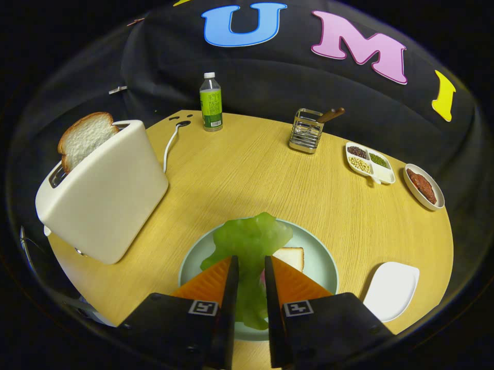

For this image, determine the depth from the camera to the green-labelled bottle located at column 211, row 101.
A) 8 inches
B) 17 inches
B
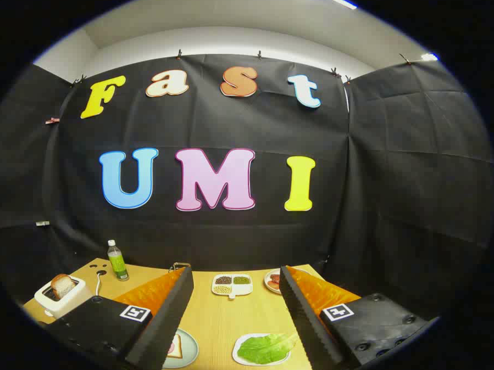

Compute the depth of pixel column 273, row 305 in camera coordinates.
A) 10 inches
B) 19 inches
B
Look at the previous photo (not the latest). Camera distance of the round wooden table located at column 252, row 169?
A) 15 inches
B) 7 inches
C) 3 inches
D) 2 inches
A
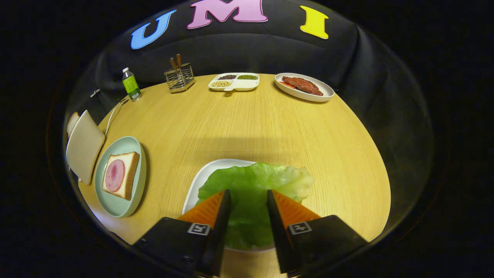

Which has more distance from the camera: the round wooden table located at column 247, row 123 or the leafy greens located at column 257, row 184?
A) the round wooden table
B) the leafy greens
A
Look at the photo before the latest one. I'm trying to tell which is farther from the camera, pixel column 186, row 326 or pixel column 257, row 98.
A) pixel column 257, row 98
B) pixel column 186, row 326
A
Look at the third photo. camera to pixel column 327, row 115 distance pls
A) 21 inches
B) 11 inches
B
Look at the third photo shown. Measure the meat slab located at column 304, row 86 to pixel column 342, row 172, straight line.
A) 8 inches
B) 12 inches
B
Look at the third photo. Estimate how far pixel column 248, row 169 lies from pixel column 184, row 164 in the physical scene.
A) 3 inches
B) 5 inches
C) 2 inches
B
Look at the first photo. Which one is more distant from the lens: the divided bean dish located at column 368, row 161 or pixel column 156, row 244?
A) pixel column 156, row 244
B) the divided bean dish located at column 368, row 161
B
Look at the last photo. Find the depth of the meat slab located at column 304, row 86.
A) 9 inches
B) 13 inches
B
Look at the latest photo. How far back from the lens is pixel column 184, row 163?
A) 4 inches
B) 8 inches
B
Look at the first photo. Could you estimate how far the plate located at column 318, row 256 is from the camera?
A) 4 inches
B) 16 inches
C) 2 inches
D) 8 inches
D
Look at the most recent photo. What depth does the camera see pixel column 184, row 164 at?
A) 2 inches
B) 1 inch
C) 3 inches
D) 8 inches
D
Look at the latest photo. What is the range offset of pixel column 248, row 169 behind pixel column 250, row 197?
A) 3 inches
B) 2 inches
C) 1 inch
C
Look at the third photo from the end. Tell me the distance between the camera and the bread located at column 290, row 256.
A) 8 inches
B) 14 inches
A
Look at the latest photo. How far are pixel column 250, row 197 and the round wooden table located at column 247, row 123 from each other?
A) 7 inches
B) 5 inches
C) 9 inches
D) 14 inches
A
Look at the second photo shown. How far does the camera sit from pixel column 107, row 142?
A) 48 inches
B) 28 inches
B
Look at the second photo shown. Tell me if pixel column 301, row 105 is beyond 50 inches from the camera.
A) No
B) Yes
A
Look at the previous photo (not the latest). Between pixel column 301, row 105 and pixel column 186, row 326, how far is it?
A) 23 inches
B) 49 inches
B
